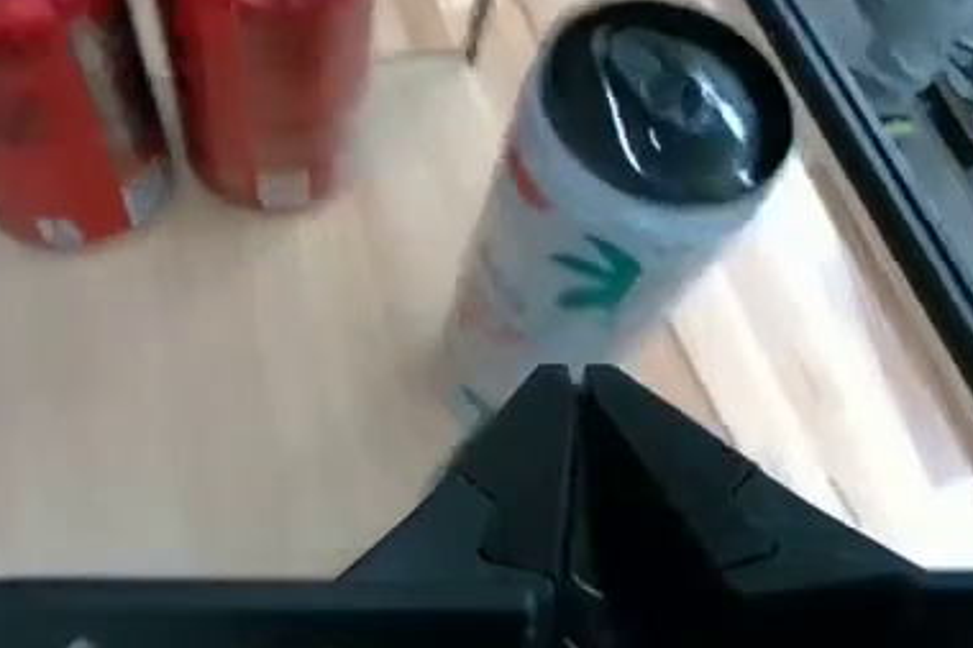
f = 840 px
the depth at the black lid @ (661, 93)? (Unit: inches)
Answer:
6.7
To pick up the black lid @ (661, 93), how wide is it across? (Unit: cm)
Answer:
5.1
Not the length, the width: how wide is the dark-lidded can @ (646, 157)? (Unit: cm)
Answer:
4.7
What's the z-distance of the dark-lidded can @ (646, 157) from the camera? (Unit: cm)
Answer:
16.2
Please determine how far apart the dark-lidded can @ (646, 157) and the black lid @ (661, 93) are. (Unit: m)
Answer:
0.016
